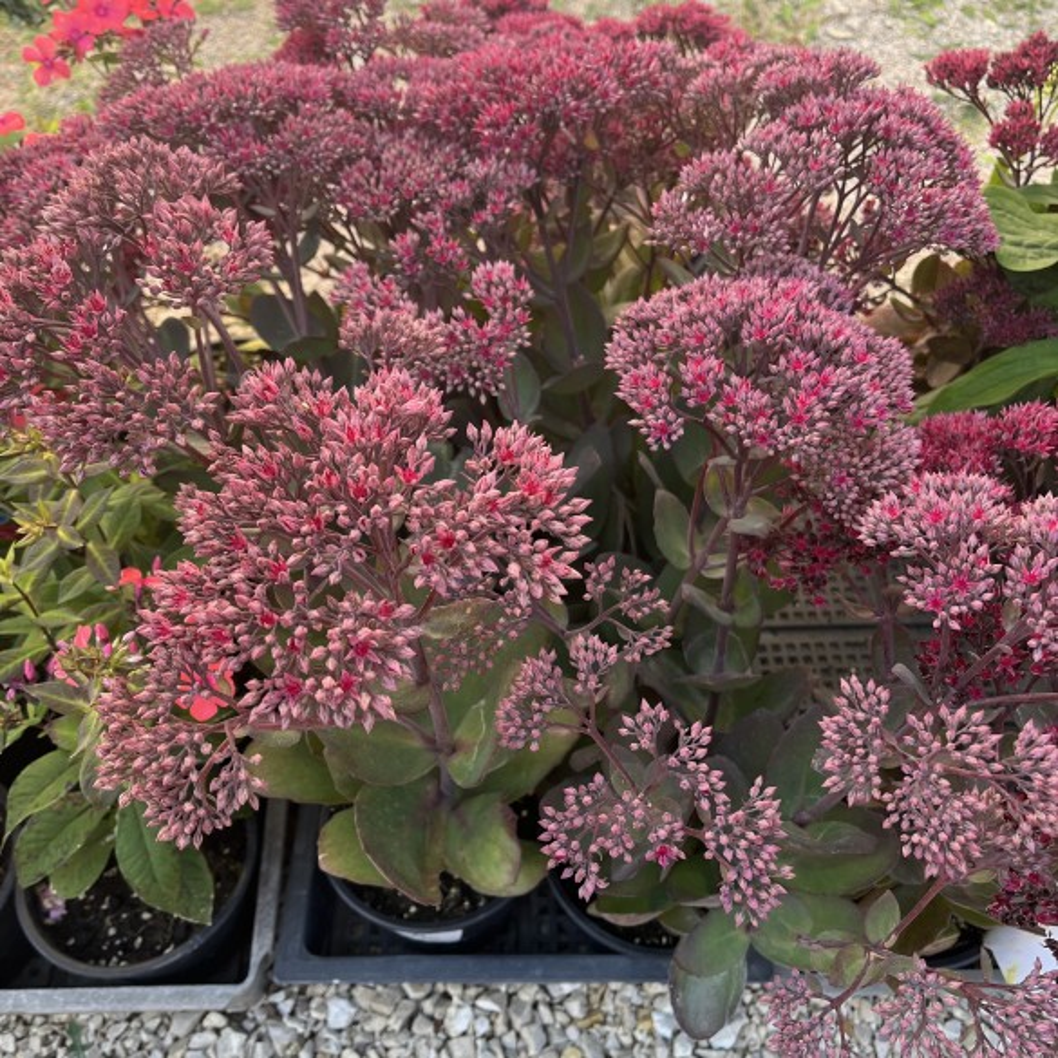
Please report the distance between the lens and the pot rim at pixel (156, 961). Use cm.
95.1 cm
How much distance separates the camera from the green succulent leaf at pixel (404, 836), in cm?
88.3 cm
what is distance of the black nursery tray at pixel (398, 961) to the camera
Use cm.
94.4 cm
